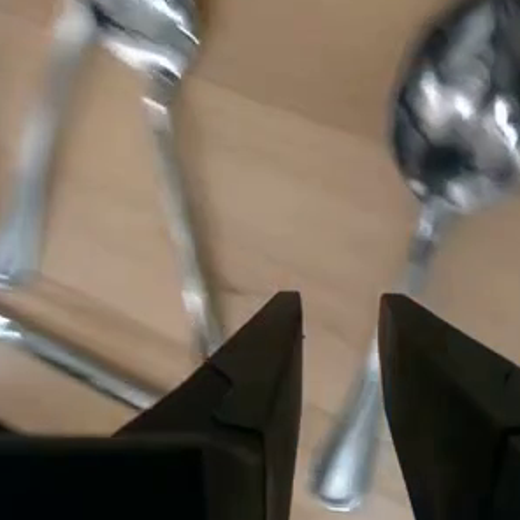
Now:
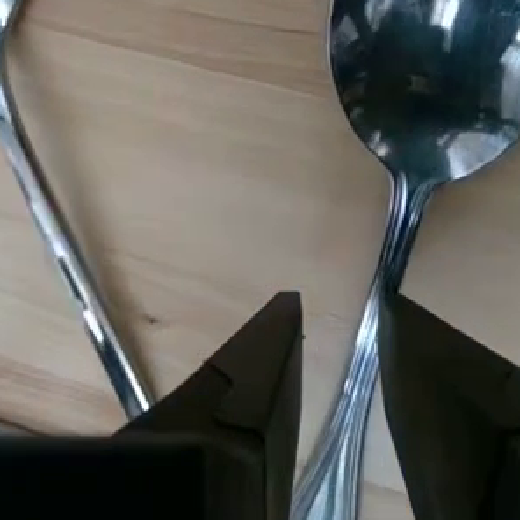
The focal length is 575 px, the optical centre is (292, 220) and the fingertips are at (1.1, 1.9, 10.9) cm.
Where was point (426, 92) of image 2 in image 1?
[446, 152]
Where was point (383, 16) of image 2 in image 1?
[423, 108]
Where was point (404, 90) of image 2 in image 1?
[433, 150]
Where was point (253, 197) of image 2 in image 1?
[326, 209]
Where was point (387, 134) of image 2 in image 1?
[419, 175]
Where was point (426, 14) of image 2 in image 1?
[449, 108]
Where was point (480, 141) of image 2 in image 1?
[481, 185]
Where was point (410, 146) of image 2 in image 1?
[434, 185]
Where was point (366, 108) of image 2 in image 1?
[407, 158]
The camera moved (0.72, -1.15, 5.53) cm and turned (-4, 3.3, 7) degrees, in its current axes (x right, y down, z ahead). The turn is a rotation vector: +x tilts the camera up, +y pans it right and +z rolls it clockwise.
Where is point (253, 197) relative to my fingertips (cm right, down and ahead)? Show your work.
Match in image 1: (326, 209)
Lens distortion: small
With the camera's turn undone = (326, 209) rotated by (4, -3.3, -7) degrees = (289, 167)
Parallax in x = 289 − 253 = 36 px
Pixels from centre = 289 − 292 = -3 px
Depth = (focal length × move right − pixels from centre × move ahead) / parallax = (575 × 0.72 − (-3) × 5.53) / 36 = (414 − (-16.59)) / 36 = 430.59 / 36 = 12.0 cm
Right of the camera = (x − centre x) × depth / focal length = (253 − 292) × 12.0 / 575 = -0.8 cm
Down from the camera = (y − centre y) × depth / focal length = (197 − 220) × 12.0 / 575 = -0.5 cm
From the fingertips = (right, down, depth) − fingertips = (-0.8, -0.5, 12.0) − (1.1, 1.9, 10.9) = (-1.9, -2.4, 1.1) cm
Between the fingers? no
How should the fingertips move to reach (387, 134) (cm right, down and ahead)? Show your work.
Match in image 1: (419, 175)
Lens distortion: small, but there's too little parallax to triangulate reliably
Estimated depth ≈ 10.1 cm
Right of the camera = (x − centre x) × depth / focal length = (387 − 292) × 10.1 / 575 = 1.7 cm
Down from the camera = (y − centre y) × depth / focal length = (134 − 220) × 10.1 / 575 = -1.5 cm
From the fingertips = (right, down, depth) − fingertips = (1.7, -1.5, 10.1) − (1.1, 1.9, 10.9) = (0.6, -3.4, -0.8) cm
Between the fingers? no
